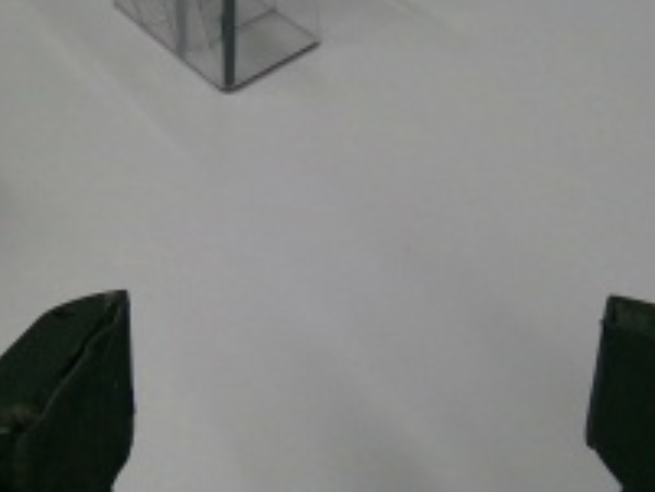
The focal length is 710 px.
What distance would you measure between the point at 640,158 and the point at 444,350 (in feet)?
0.374

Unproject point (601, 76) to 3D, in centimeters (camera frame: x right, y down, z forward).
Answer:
(11.6, -7.1, 31.0)

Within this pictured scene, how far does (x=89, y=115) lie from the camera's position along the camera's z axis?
0.337m

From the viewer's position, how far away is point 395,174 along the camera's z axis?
28.5cm

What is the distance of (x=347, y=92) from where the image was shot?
324 mm

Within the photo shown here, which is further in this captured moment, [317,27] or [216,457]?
[317,27]

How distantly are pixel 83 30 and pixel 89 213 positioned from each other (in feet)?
0.483

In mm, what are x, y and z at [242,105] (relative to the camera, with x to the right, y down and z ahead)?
(-39, -64, 328)

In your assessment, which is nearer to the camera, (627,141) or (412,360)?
(412,360)

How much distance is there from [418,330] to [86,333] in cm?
16.5

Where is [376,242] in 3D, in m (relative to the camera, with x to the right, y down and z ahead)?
(0.018, -0.001, 0.263)

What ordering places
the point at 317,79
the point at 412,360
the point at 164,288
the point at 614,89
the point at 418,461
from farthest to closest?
1. the point at 317,79
2. the point at 614,89
3. the point at 164,288
4. the point at 412,360
5. the point at 418,461

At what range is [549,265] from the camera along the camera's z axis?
9.74 inches

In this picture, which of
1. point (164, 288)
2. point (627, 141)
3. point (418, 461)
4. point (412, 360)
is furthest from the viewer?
point (627, 141)

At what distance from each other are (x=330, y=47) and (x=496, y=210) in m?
0.133

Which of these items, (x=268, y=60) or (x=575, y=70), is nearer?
(x=575, y=70)

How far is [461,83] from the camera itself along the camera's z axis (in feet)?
1.045

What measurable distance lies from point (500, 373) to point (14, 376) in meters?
0.174

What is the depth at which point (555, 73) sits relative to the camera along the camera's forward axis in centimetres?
31.5

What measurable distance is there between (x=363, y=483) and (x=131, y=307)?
109 mm

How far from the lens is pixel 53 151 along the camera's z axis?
322mm

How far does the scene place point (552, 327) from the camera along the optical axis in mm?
231

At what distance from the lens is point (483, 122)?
0.300m
